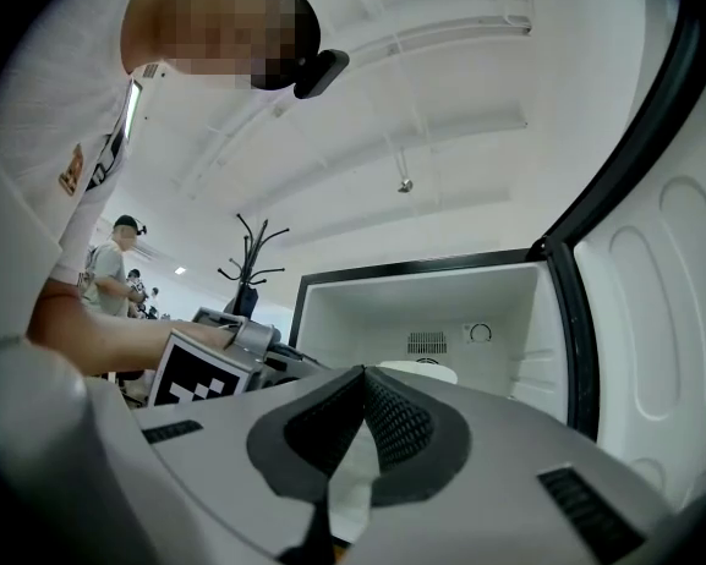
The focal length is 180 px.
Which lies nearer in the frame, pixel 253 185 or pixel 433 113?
pixel 433 113

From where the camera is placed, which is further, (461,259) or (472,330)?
(472,330)

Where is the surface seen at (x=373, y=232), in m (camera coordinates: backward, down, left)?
(-4.562, -1.261, -0.525)

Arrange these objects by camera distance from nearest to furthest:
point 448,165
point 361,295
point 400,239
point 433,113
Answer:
point 361,295
point 433,113
point 448,165
point 400,239

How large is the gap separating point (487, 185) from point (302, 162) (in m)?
3.520

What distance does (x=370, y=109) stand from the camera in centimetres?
200.4

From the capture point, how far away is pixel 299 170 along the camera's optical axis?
3124 mm

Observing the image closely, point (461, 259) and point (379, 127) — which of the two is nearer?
point (461, 259)

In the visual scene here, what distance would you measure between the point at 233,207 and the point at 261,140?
7.175 ft

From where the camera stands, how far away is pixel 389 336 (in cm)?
54.2

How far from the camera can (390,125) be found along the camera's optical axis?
2.197 meters

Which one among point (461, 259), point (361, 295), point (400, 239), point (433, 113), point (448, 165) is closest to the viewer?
point (461, 259)

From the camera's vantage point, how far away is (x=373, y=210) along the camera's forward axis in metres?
3.911

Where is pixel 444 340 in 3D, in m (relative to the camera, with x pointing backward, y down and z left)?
(-0.474, 0.166, -0.256)

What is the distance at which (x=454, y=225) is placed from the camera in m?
3.872

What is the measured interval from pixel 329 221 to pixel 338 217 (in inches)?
11.61

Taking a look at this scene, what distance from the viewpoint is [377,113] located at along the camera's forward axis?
204.8cm

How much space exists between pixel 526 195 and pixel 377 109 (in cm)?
331.5

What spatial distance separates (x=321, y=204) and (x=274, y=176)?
116.2 centimetres

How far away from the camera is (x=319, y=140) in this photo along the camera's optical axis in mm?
2532

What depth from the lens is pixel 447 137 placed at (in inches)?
85.58

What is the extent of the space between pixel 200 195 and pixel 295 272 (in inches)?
151.72

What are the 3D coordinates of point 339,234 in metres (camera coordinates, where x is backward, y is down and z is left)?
(-4.801, -1.285, 0.365)
